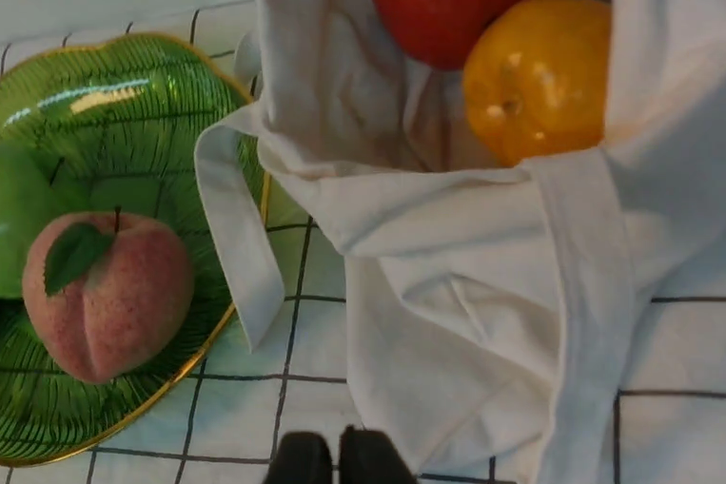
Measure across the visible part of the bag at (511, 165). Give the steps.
Real size ≈ 20.4 cm
Opposite edges: (260, 66), (712, 244)
Size in pixels = √((712 - 260)² + (244 - 66)²) = 486 px
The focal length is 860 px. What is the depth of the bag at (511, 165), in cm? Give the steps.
Depth = focal length × real size / size in pixels = 860 × 20.4 / 486 = 36.1 cm
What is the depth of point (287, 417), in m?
0.412
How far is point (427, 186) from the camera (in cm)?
33.7
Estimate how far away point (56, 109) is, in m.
0.515
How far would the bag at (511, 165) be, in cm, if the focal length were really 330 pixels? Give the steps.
Depth = focal length × real size / size in pixels = 330 × 20.4 / 486 = 13.9 cm
